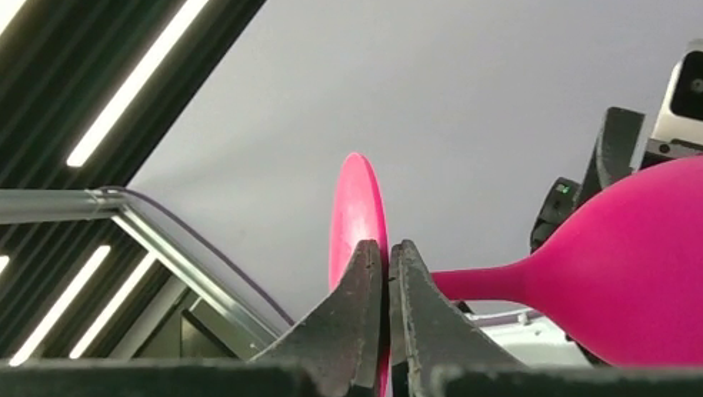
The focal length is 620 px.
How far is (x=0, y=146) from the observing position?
2.471 metres

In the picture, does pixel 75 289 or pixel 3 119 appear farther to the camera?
pixel 75 289

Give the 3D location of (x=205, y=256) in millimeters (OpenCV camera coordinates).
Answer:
(-223, 88, 970)

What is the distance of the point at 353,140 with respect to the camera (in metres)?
0.926

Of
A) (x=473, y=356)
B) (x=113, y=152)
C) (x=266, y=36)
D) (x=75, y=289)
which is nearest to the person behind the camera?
(x=473, y=356)

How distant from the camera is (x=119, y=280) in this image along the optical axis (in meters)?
4.145

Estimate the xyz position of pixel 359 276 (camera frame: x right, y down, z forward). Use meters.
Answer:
(0.002, 0.014, 0.115)

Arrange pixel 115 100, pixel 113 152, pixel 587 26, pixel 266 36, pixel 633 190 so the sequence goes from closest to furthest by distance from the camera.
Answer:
pixel 633 190 < pixel 587 26 < pixel 266 36 < pixel 115 100 < pixel 113 152

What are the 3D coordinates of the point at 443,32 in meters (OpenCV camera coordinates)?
(0.137, -0.245, 0.896)

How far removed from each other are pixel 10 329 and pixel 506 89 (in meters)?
3.563

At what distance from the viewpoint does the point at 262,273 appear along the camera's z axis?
96.2 cm

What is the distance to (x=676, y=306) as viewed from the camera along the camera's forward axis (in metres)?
0.162

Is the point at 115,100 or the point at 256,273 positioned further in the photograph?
the point at 115,100

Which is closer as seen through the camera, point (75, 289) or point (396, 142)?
point (396, 142)

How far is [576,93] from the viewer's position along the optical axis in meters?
0.866

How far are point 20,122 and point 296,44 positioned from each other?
1.948 meters

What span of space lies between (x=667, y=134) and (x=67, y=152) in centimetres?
288.8

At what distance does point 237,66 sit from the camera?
0.955 meters

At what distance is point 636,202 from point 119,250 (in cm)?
409.3

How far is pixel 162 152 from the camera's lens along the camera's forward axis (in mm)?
983

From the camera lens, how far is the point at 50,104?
2.540 meters

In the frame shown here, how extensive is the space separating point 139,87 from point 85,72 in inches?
13.72

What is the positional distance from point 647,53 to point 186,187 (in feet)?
2.349
